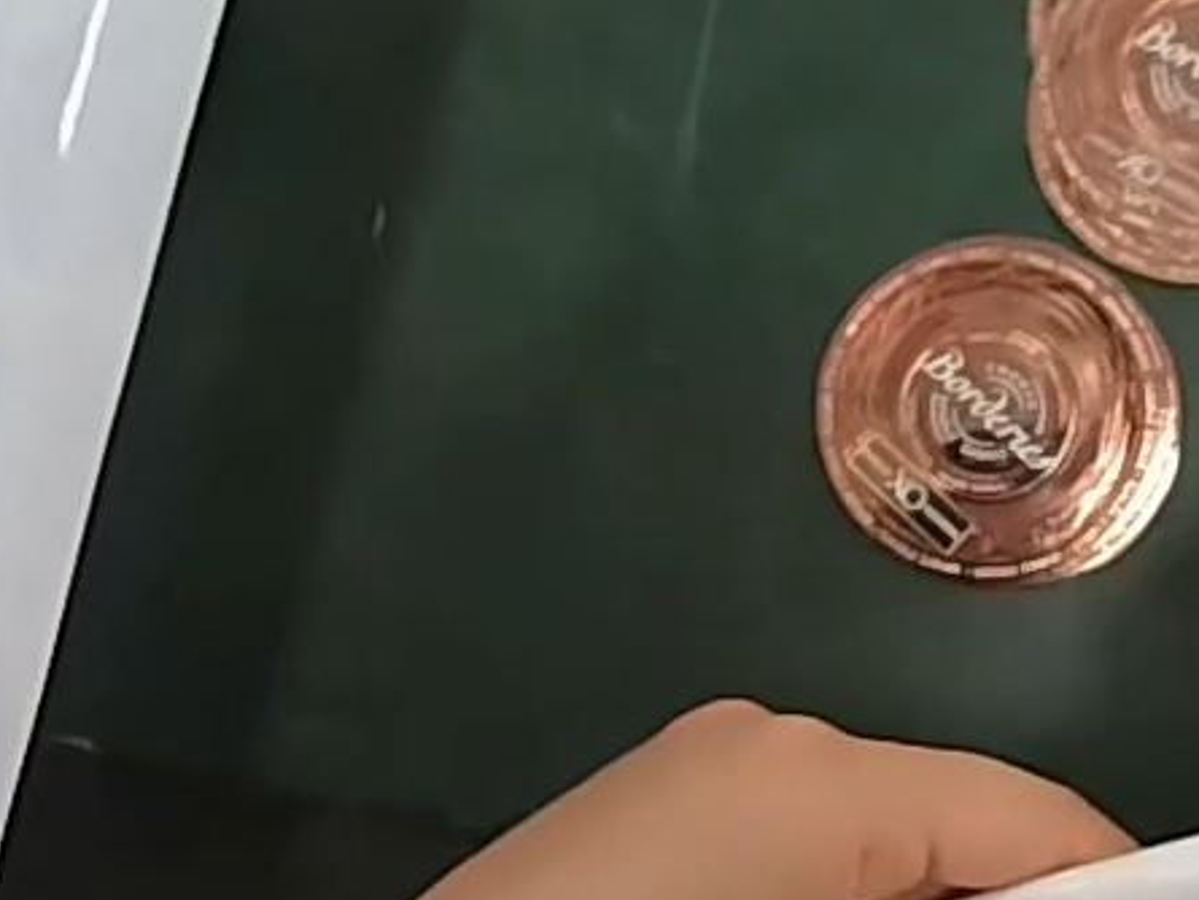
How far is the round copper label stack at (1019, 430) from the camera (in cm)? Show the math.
Edges: (814, 409), (1182, 409)
True size: about 6.7 cm
Apparent size = 1182 - 814 = 368 px
Focal length: about 1530 px
Distance from the camera = focal length * true size / apparent size = 1530 * 6.7 / 368 = 27.9 cm
